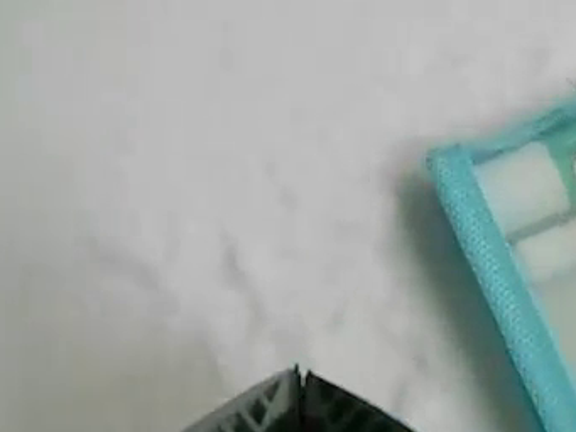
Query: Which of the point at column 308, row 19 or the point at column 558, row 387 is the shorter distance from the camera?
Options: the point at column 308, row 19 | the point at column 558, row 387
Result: the point at column 558, row 387
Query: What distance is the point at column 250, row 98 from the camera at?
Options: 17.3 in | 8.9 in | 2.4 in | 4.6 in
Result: 8.9 in
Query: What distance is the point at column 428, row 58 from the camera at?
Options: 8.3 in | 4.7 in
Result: 8.3 in
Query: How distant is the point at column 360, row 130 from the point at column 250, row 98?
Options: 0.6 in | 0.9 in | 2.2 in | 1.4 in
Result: 1.4 in
